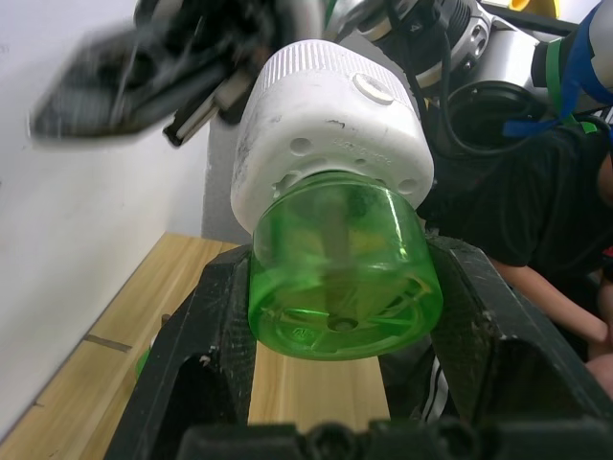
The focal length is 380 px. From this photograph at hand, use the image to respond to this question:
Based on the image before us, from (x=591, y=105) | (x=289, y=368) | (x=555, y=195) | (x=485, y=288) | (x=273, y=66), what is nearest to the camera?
(x=485, y=288)

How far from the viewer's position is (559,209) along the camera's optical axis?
83.9 cm

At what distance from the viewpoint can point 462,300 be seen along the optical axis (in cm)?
7.0

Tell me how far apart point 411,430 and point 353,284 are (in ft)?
0.087

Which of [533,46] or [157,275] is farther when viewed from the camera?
[157,275]

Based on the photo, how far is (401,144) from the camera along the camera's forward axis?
0.089 metres

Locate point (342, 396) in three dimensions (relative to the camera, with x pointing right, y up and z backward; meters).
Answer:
(0.035, -0.165, -0.371)

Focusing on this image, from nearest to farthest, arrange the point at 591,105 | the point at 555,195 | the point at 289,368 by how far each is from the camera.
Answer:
the point at 591,105 → the point at 289,368 → the point at 555,195

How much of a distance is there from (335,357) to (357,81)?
6.9 centimetres

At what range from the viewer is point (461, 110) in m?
0.277

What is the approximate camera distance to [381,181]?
3.75 inches

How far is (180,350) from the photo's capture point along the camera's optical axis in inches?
2.41

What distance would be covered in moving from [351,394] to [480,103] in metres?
0.290

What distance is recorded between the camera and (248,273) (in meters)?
0.084

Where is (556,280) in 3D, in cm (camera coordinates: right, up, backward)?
(62.9, -12.7, -93.7)

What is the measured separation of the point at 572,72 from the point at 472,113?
6.3 cm

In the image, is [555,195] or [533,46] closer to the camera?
[533,46]

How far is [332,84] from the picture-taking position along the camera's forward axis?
0.298ft

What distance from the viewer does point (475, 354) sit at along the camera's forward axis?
6.6 cm

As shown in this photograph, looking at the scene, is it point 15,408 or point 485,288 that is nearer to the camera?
point 485,288

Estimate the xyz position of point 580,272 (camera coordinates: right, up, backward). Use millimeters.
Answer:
(674, -106, -916)

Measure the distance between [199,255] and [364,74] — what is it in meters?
0.478

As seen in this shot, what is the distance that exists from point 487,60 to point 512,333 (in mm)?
261
